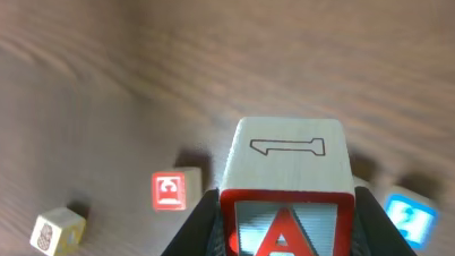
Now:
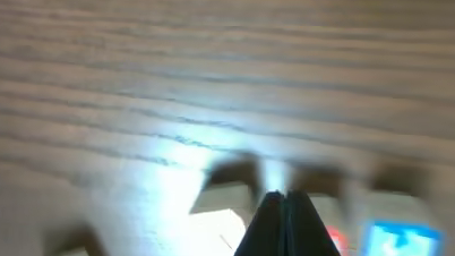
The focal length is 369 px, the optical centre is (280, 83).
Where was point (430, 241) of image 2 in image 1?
[427, 217]
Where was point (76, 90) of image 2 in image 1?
[234, 66]
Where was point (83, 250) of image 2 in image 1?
[199, 169]
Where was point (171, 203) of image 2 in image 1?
hidden
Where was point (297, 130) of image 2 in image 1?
[358, 128]
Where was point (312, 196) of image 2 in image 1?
[356, 176]
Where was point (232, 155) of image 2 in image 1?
hidden
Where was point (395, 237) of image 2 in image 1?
[405, 208]
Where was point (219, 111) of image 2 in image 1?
[313, 101]
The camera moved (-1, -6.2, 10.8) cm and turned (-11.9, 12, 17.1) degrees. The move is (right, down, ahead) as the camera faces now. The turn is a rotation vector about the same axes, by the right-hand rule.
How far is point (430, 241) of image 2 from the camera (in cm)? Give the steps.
In image 1: (427, 217)
Lens distortion: small
Corrected for the turn = (427, 217) rotated by (11.9, -12, -17.1) degrees = (358, 98)
Disparity in y = 98 − 241 = -143 px
Pixels from centre = 98 − 83 = 15 px
Depth = (focal length × move down − pixels from centre × move ahead) ÷ disparity = (369 × (-6.2) − 15 × 10.8) ÷ (-143) = (-2287.8 − 162) ÷ (-143) = -2449.8 ÷ (-143) = 17.1 cm
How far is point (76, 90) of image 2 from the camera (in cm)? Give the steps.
In image 1: (234, 66)
Lens distortion: small
Corrected for the turn = (234, 66) rotated by (11.9, -12, -17.1) degrees = (135, 13)
Disparity in y = 13 − 90 = -77 px
Pixels from centre = 13 − 83 = -70 px
Depth = (focal length × move down − pixels from centre × move ahead) ÷ disparity = (369 × (-6.2) − (-70) × 10.8) ÷ (-77) = (-2287.8 − (-756)) ÷ (-77) = -1531.8 ÷ (-77) = 19.9 cm
